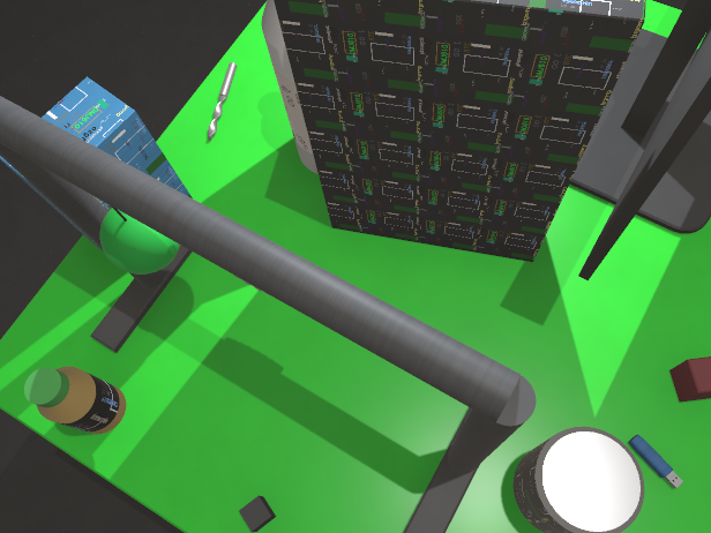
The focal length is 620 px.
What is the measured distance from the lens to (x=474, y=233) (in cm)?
58.5

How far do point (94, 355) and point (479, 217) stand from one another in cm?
39.3

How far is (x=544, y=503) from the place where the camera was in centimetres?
43.1

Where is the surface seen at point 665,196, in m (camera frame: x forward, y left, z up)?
(0.619, -0.308, 0.069)

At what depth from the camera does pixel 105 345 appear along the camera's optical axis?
60.4 cm

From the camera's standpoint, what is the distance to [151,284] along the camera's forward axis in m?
0.617

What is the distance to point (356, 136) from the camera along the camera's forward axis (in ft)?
1.575

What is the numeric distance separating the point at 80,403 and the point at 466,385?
0.367 metres

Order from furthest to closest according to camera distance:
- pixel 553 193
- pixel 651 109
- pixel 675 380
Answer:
pixel 651 109 → pixel 675 380 → pixel 553 193

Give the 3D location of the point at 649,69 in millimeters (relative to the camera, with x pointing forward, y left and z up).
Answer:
(679, -320, 215)

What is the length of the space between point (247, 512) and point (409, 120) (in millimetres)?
346

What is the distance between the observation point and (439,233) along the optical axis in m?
0.601

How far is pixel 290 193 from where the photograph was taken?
666 mm

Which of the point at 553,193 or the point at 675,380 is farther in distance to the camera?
the point at 675,380

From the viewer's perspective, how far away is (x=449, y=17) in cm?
34.9

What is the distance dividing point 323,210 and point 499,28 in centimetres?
33.5

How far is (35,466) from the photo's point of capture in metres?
1.210

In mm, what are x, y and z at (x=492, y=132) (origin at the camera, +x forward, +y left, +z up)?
(436, -96, 94)

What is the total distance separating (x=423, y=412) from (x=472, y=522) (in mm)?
100

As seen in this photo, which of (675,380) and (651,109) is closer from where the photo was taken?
(675,380)

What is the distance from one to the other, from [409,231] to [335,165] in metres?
0.121

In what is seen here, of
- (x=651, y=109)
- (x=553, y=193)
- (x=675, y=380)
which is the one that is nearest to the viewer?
(x=553, y=193)
